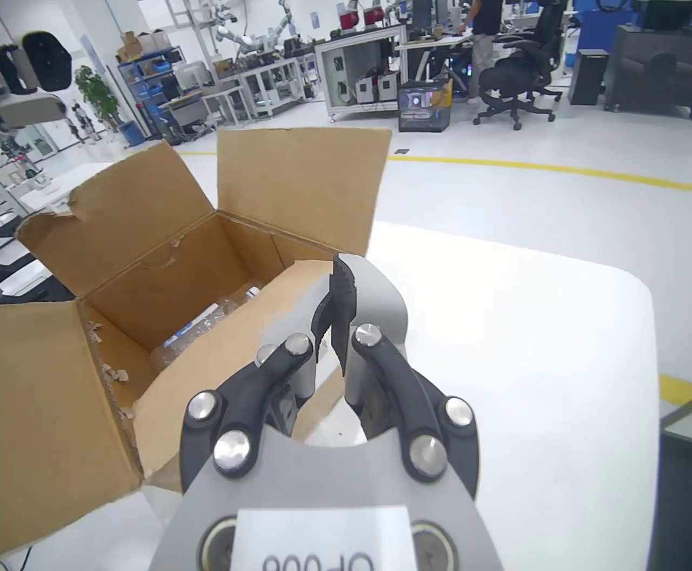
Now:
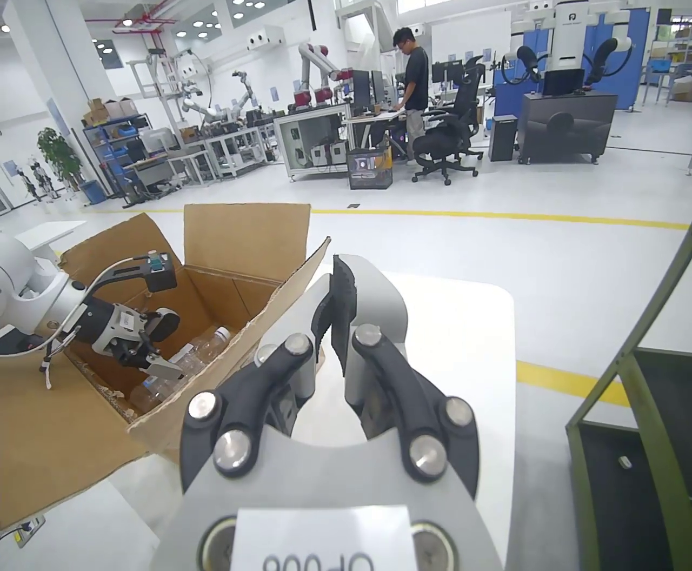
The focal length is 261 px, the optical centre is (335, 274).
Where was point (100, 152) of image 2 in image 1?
[136, 90]
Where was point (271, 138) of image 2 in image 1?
[310, 72]
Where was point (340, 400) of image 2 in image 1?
hidden
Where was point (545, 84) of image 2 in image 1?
[646, 16]
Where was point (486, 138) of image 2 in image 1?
[565, 76]
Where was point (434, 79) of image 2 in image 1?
[508, 1]
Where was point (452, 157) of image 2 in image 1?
[524, 95]
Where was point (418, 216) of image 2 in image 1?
[479, 166]
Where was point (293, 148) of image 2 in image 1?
[335, 81]
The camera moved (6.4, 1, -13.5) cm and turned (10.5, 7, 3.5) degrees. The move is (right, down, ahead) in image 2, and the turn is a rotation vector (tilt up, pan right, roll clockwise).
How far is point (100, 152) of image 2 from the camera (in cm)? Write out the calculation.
In image 1: (136, 90)
Lens distortion: too large to triangulate
Depth ≈ 440.0 cm
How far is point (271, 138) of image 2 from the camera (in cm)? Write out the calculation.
In image 1: (310, 72)
Lens distortion: too large to triangulate
Depth ≈ 509.3 cm
